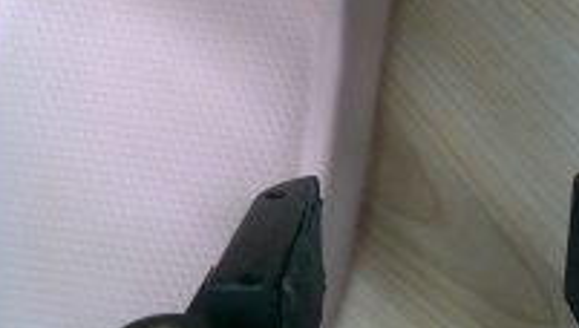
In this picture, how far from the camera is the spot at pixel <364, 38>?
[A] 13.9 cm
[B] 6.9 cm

A

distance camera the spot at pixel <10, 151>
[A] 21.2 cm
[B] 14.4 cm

B

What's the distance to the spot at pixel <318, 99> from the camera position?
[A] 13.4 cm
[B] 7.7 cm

A

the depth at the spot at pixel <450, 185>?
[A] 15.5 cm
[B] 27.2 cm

A

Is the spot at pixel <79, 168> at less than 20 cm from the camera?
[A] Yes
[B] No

A

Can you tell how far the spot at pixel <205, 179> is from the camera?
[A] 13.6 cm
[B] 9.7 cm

A

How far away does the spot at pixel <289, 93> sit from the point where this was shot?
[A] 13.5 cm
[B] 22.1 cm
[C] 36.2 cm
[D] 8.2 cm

A

